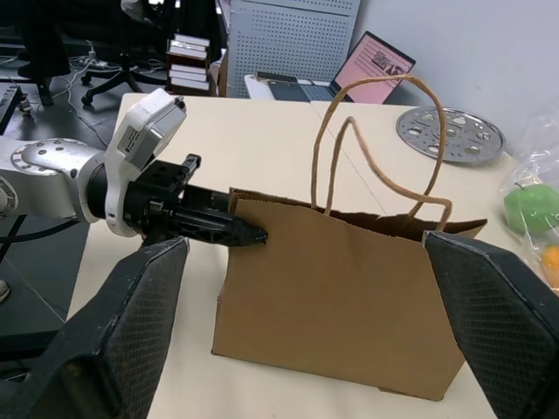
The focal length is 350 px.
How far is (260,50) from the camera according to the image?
1177mm

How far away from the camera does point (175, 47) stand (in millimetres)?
1291

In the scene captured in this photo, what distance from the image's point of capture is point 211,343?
309 mm

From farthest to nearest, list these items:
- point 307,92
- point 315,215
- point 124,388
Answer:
1. point 307,92
2. point 315,215
3. point 124,388

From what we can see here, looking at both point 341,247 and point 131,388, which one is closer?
point 131,388

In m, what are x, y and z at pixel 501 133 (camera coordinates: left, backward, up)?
(-0.464, -0.697, 0.156)

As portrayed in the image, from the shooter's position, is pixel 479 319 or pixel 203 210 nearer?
pixel 479 319

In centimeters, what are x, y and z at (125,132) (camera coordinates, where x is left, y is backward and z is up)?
(9.1, -20.9, 4.8)

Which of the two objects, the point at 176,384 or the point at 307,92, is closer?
the point at 176,384

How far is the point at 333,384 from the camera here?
29.5 centimetres

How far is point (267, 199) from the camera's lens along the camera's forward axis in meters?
0.23

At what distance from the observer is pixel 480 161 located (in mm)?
638

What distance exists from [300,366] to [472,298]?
0.811ft

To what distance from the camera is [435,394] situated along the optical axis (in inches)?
11.73

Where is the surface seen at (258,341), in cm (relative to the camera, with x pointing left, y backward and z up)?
(1.4, -28.8, -11.1)

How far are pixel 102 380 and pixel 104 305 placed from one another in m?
0.01

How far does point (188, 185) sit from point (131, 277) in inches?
8.37

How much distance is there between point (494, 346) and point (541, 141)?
621 millimetres

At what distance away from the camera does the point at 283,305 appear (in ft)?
0.87

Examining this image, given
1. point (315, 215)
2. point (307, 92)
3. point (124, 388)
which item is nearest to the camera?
point (124, 388)

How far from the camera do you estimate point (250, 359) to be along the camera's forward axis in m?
0.30

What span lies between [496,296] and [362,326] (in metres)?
0.21

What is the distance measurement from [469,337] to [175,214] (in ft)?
0.68
